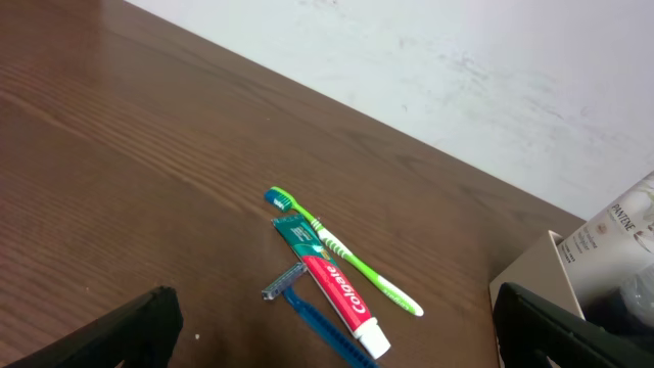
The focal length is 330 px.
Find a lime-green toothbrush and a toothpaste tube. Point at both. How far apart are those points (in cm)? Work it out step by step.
Lime-green toothbrush: pixel (278, 195), depth ≈ 33.7 cm
Toothpaste tube: pixel (291, 225), depth ≈ 30.8 cm
Gap across the image ≈ 3.1 cm
Depth gap = 33.7 - 30.8 = 2.9 cm
Total distance = sqrt(gap across the image^2 + depth gap^2) = sqrt(3.1^2 + 2.9^2) = 4.2 cm
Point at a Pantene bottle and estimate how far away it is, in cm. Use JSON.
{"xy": [605, 251], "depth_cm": 25.3}
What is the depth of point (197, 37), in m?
0.586
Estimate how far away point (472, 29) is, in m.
0.488
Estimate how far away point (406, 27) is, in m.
0.508
